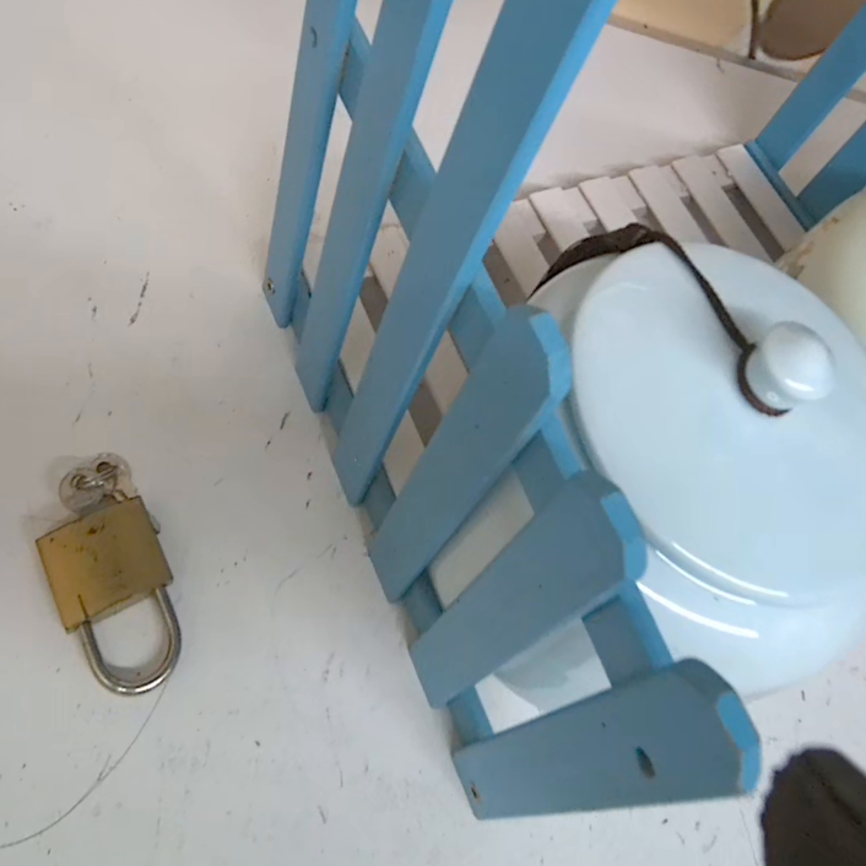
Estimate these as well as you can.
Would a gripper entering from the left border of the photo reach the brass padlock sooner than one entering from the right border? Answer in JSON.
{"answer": "yes"}

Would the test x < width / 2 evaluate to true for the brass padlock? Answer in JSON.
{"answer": "yes"}

